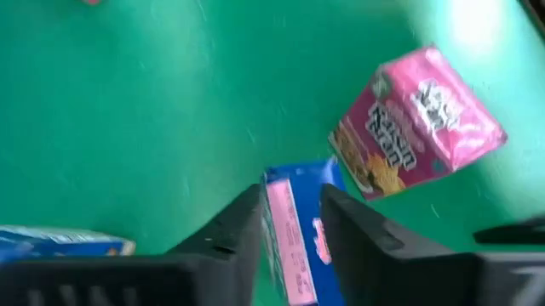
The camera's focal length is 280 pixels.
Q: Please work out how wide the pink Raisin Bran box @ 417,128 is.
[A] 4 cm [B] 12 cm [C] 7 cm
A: C
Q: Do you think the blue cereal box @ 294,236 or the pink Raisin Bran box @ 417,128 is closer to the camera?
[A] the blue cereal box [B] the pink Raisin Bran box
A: A
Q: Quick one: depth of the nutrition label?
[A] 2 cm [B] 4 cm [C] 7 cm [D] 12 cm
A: D
